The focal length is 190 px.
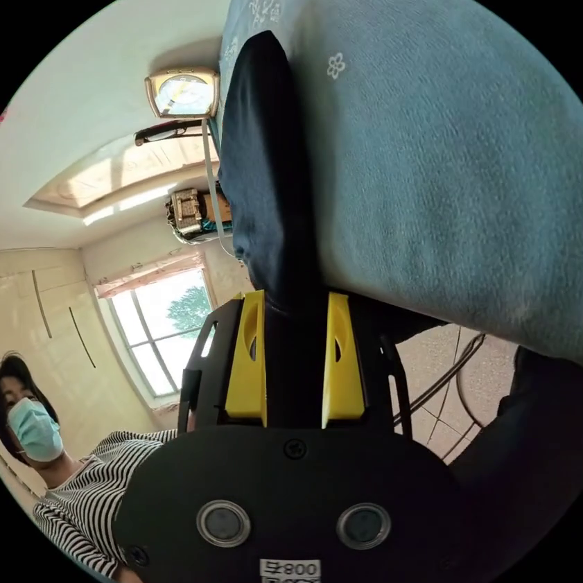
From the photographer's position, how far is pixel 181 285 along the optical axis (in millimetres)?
4137

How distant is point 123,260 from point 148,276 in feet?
2.387

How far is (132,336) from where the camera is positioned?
407.6 centimetres

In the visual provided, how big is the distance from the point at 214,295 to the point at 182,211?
2.081 meters

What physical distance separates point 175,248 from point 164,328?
205.7 centimetres

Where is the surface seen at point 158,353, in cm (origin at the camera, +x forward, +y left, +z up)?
(439.9, 360.8, -160.5)

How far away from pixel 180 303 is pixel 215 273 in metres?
1.175

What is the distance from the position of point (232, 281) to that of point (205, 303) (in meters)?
0.898

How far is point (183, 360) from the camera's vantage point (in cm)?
456.1

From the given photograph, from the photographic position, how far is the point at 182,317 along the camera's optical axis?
14.397ft

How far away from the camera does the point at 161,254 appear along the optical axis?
363.7 centimetres

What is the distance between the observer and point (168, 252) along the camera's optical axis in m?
3.685

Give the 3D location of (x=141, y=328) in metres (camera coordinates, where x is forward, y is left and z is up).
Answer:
(4.114, 3.889, -0.905)

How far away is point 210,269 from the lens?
13.639ft

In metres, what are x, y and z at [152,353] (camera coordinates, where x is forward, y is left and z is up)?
(4.355, 3.774, -1.609)

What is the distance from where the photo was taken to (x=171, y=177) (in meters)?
2.321

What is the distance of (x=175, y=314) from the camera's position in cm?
430.2

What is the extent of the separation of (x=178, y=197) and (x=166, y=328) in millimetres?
3225
